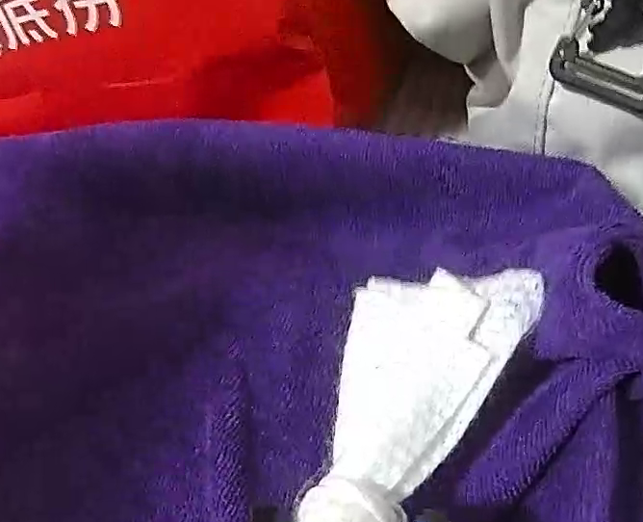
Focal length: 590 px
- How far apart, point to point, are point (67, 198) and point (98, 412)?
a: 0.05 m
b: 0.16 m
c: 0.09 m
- c
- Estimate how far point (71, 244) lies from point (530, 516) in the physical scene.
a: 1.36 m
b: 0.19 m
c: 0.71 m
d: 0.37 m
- b
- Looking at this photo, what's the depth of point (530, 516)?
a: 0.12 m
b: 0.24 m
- a
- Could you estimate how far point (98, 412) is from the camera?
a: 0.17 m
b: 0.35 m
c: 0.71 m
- a
